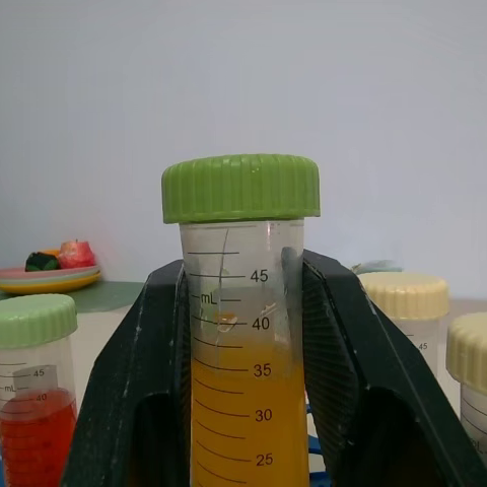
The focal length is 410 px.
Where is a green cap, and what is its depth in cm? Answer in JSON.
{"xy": [246, 187], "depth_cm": 7.8}
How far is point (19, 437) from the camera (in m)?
0.14
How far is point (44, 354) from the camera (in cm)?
14.2
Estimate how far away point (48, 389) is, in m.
0.14
